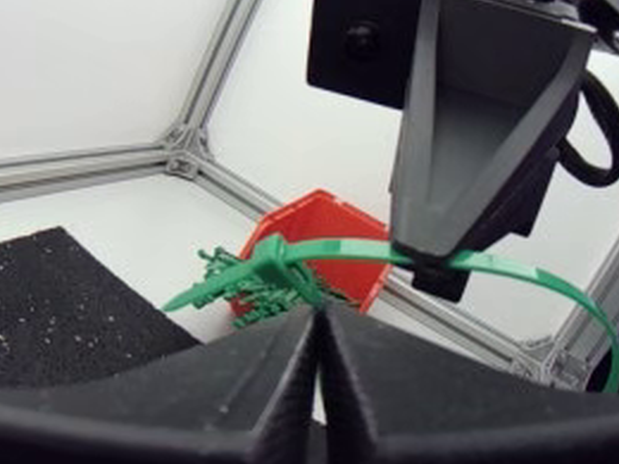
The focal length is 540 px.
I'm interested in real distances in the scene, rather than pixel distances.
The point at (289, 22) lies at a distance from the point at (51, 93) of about 40.4 cm.
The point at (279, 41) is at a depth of 84.0 cm.
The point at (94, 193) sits 70.2 cm from the camera.
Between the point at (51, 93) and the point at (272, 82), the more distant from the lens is the point at (272, 82).
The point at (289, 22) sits 82.7 cm from the camera.
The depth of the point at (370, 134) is 81.7 cm.
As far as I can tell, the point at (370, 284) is 72.6 cm from the camera.
